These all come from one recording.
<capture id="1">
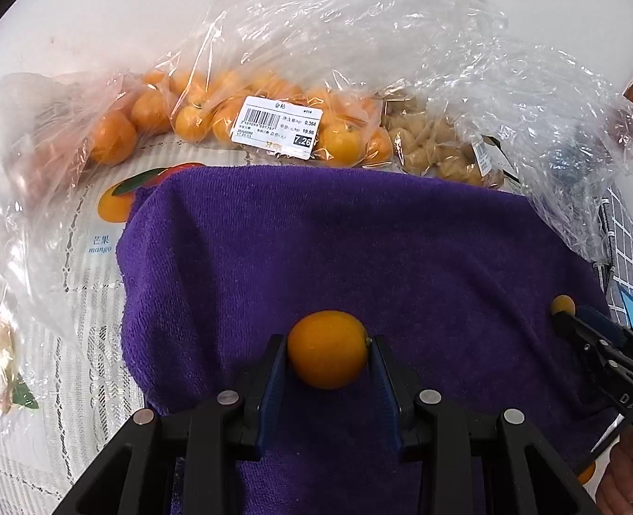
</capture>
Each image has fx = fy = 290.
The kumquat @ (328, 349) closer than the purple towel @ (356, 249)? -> yep
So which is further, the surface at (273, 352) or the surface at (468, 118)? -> the surface at (468, 118)
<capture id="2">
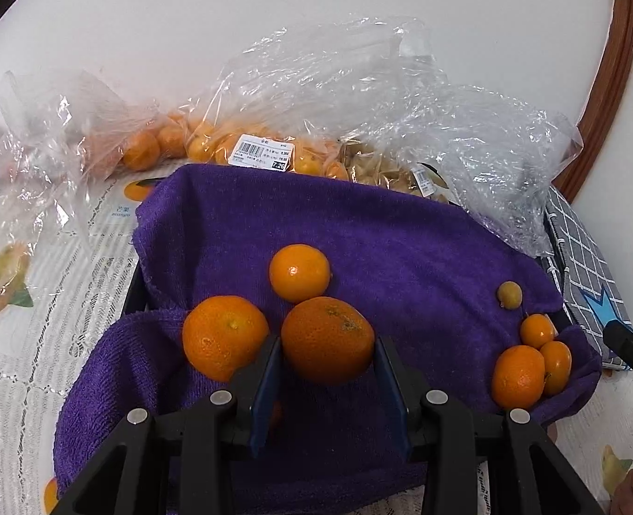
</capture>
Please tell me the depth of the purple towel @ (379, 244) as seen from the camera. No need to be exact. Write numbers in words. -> nine inches
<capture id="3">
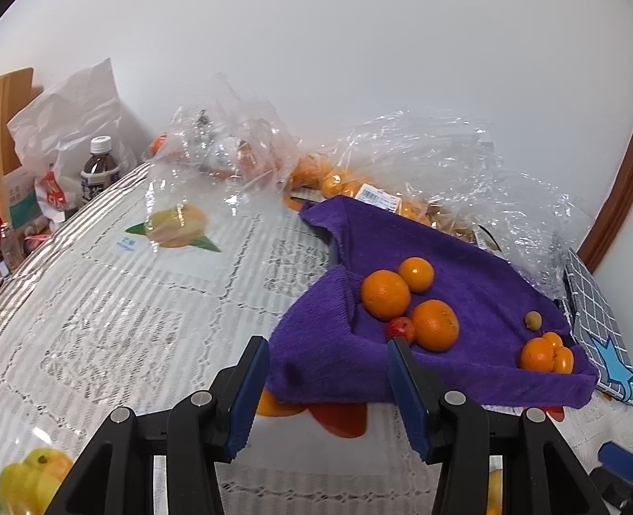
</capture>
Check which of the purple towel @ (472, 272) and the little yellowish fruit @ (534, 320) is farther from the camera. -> the purple towel
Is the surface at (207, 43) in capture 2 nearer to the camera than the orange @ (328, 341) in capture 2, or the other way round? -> the orange @ (328, 341) in capture 2
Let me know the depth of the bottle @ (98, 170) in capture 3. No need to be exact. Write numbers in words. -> eleven inches
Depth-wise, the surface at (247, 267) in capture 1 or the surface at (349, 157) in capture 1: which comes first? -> the surface at (247, 267) in capture 1
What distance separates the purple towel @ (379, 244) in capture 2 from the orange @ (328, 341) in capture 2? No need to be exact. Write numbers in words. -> six inches
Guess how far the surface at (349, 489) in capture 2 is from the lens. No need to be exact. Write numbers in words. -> three inches
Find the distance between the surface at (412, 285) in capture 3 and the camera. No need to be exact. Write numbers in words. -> ten inches
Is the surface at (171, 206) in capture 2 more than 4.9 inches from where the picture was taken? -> yep
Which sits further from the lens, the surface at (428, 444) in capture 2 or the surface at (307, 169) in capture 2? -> the surface at (307, 169) in capture 2
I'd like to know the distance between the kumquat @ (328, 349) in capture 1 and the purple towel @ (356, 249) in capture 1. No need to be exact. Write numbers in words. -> three inches
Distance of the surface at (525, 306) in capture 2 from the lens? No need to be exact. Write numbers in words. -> eight inches
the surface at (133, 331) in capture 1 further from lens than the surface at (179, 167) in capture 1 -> nope
